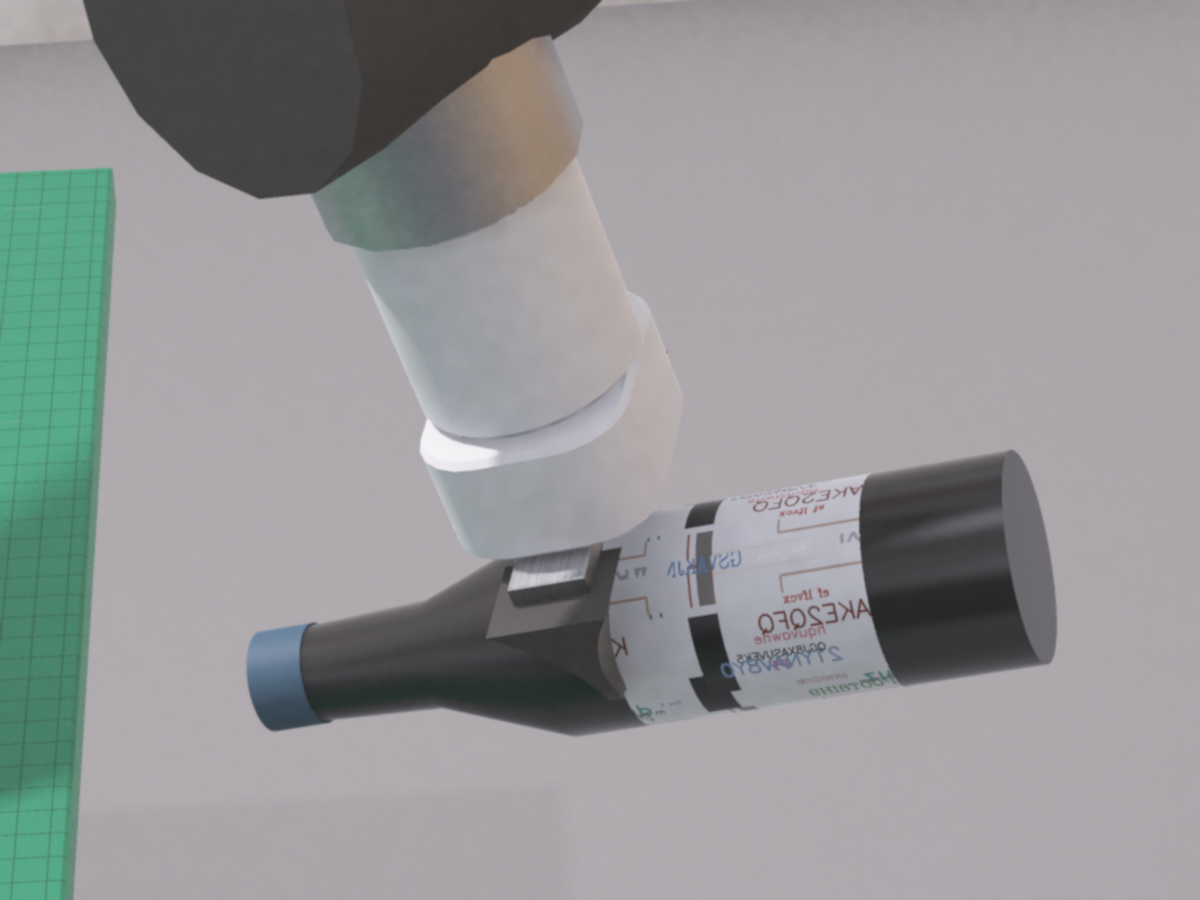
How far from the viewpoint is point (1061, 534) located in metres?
2.914

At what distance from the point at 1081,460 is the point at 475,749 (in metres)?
0.640

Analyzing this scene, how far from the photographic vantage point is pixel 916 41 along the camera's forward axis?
3566mm

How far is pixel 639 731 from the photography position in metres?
2.717

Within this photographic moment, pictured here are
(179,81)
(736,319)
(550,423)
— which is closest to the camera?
(179,81)

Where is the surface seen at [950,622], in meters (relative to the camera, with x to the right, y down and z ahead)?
(0.094, 0.046, 0.921)

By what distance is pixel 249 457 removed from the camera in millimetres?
3002

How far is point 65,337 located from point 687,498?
50.54 inches

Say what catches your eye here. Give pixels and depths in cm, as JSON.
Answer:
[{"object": "bottle", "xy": [719, 612], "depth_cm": 93.7}]

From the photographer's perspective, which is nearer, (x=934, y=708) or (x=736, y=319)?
(x=934, y=708)

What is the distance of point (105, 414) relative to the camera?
3053 mm

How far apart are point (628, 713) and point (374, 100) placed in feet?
0.742

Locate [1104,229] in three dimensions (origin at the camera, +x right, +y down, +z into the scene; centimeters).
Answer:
(48.5, -21.2, 328.5)

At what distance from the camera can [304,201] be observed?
3327 millimetres

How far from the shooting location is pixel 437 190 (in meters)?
0.855

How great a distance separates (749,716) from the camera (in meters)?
2.731

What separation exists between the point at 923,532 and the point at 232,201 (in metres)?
2.460

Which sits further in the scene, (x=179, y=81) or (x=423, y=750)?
(x=423, y=750)
